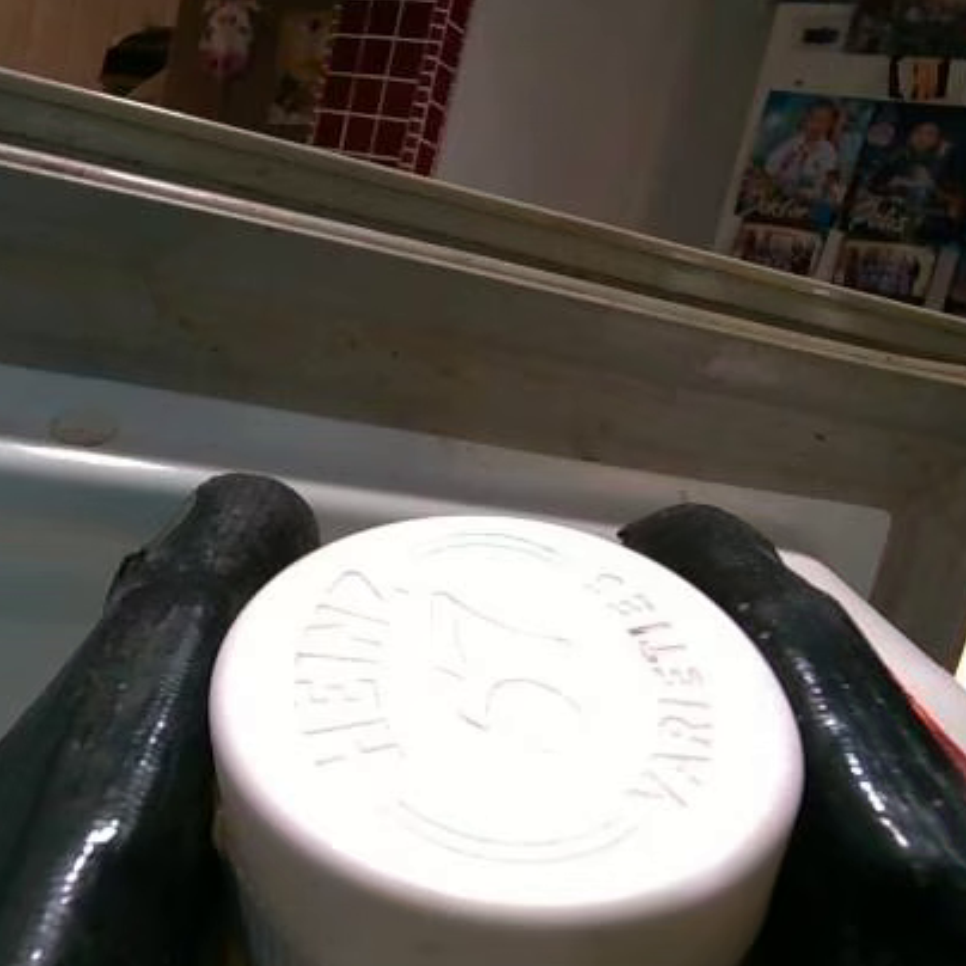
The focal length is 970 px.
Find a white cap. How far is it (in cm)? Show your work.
Pixel: (510, 756)
Edge pixels: (223, 797), (797, 797)
Size in the image = 797 - 223 = 574 px
Physical size ~ 3.4 cm
Depth = focal length * physical size / size in the image = 970 * 3.4 / 574 = 5.7 cm
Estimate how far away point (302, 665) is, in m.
0.063
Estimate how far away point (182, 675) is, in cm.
6.5
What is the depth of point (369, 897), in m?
0.053
